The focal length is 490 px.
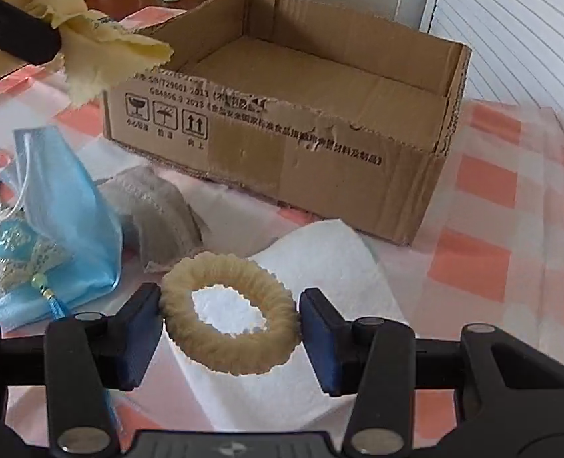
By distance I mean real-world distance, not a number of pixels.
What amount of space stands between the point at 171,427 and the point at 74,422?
6.97 inches

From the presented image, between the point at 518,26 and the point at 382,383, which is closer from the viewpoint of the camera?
the point at 382,383

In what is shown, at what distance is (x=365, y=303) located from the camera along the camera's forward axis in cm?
25.0

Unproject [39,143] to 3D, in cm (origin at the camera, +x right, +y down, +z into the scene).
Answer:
(-11.5, -3.9, 21.4)

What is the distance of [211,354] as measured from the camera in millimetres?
128

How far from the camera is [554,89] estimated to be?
21.42 inches

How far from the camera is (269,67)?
48.4 centimetres

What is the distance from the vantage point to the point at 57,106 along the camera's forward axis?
1.341 feet

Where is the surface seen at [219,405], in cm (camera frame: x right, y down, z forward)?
(-2.8, 8.5, 22.6)

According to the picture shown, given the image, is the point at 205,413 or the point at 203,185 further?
the point at 203,185

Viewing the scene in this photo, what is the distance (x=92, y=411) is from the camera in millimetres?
64

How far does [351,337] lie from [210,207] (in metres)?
0.248

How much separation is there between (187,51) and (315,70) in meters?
0.135

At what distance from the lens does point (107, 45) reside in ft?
0.592

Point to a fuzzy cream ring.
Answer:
(227, 320)

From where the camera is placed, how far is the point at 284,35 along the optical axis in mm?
522

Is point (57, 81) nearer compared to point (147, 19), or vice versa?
point (57, 81)

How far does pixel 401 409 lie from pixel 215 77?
1.399 feet
